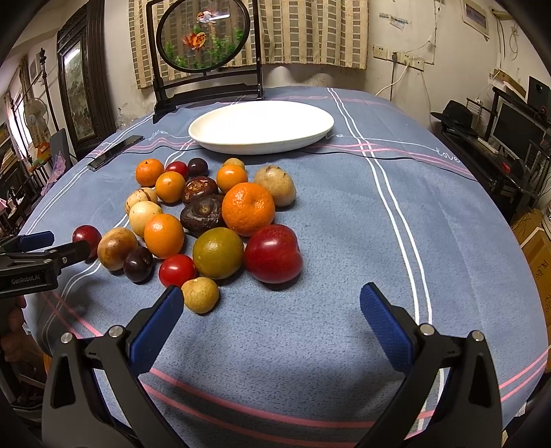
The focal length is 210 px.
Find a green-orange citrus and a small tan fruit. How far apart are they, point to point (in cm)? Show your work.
Green-orange citrus: pixel (218, 253), depth ≈ 13.8 cm
Small tan fruit: pixel (200, 295), depth ≈ 12.8 cm
Offset in the image plane ≈ 2.9 cm
Depth offset = 13.8 − 12.8 = 1.0 cm
Total distance = √(offset in the image plane² + depth offset²) = √(2.9² + 1.0²) = 3.1 cm
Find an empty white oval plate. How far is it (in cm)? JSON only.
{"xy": [262, 126], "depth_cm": 37.5}
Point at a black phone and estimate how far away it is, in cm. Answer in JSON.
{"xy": [115, 152], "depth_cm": 37.9}
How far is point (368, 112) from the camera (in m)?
0.422
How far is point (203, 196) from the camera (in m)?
0.203
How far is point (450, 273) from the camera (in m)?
0.138
